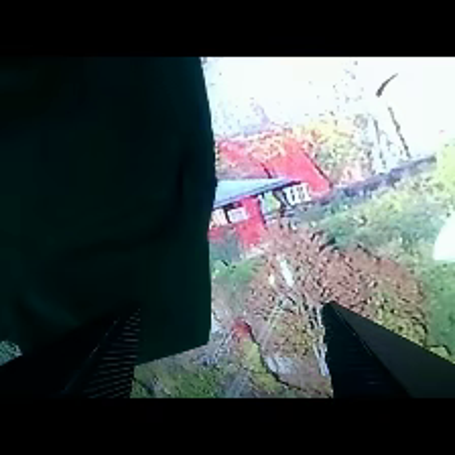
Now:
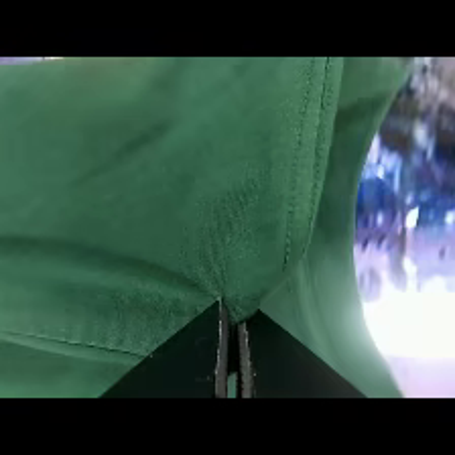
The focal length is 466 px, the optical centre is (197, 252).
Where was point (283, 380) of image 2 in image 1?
on the gripper
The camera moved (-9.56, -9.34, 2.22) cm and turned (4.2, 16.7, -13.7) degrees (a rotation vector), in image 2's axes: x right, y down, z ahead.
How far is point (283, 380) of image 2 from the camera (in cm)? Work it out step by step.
Match in image 1: it moves with the camera, so can't triangulate
Depth ≈ 11.0 cm
